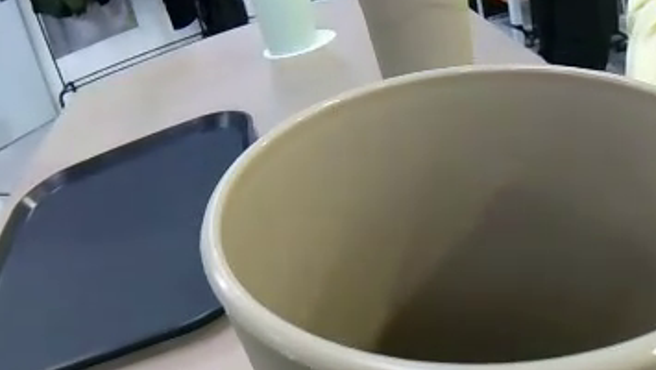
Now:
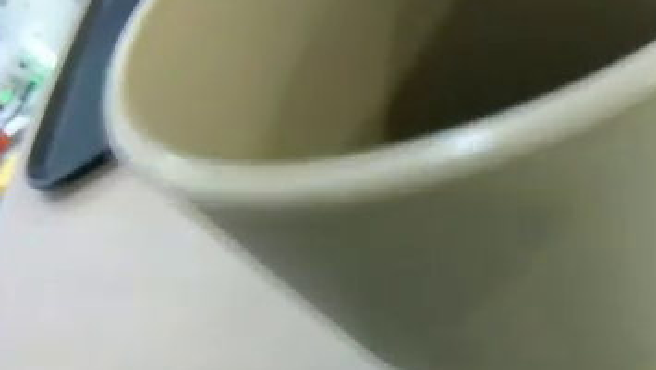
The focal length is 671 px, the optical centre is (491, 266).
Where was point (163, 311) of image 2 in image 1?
out of view
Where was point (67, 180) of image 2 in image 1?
out of view
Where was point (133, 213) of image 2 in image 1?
out of view
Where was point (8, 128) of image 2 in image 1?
out of view
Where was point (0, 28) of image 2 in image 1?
out of view
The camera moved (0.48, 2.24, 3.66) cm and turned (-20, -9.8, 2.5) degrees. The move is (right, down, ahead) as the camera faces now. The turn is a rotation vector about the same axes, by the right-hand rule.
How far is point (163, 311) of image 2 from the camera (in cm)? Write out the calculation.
Match in image 1: out of view, so can't triangulate
Depth by eye ≈ 27.8 cm
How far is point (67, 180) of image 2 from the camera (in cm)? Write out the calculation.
Match in image 1: out of view, so can't triangulate
Depth by eye ≈ 36.4 cm
